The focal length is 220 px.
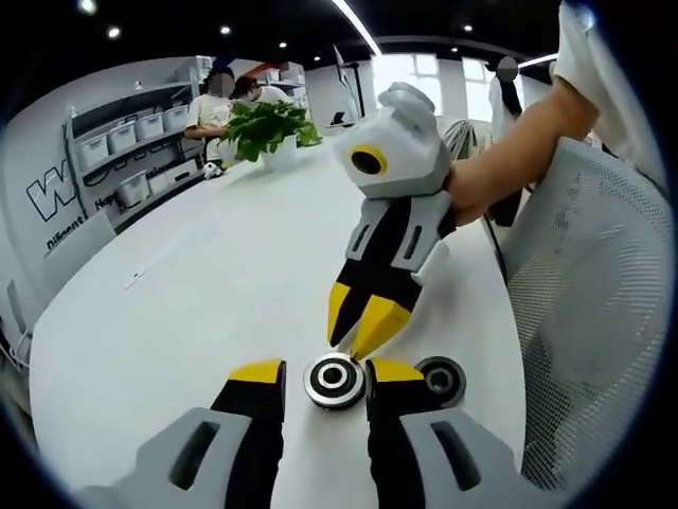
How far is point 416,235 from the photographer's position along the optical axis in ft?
0.497

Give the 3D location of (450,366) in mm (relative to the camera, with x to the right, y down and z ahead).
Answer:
(78, 73, 128)

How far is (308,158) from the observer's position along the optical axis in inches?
36.27

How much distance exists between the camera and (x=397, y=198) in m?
0.174

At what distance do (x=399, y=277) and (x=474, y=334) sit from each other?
0.320 feet

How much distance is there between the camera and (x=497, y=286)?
20.1 centimetres

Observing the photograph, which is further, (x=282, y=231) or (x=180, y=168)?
(x=180, y=168)

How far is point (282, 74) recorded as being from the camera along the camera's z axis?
3.055 meters

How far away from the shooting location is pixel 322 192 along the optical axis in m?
0.497

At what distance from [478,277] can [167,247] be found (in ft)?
1.897

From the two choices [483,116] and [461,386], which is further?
[483,116]

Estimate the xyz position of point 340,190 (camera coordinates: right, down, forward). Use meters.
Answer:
(0.008, -0.159, 0.496)

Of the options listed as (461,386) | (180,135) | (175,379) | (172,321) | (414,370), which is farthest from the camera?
(180,135)

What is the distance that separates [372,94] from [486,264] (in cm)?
520.7

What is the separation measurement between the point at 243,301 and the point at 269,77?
4021 millimetres

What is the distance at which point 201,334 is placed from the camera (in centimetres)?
20.2

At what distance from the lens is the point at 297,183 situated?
1.947 feet

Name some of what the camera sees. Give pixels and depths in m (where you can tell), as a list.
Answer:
- wheel (336,383): 0.132 m
- mesh chair (593,319)
- plant (266,121): 0.639 m
